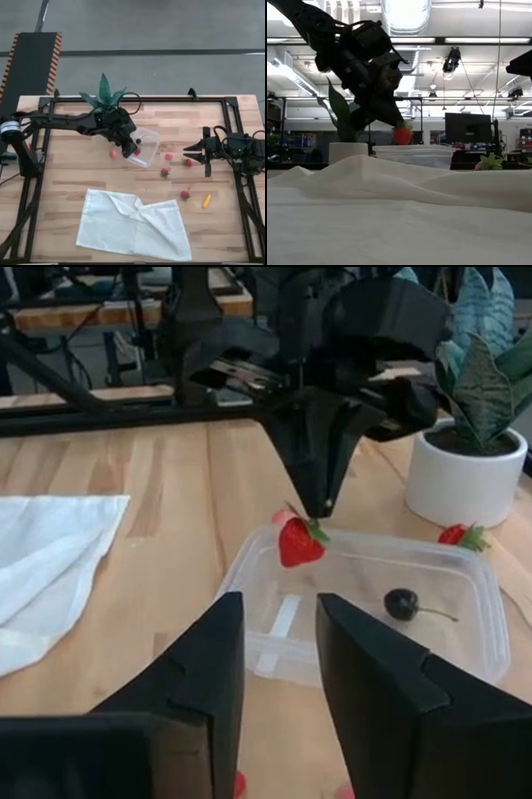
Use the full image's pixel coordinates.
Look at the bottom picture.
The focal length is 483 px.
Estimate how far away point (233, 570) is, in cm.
33.3
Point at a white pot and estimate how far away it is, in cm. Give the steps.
Pixel: (463, 477)
Opposite edges: (410, 467), (516, 484)
Apparent size = sqrt((516 - 410)**2 + (484 - 467)**2) = 107 px
Actual size ~ 9.5 cm
Depth = focal length * actual size / apparent size = 483 * 9.5 / 107 = 42.9 cm
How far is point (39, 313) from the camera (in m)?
1.521
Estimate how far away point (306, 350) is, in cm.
26.0
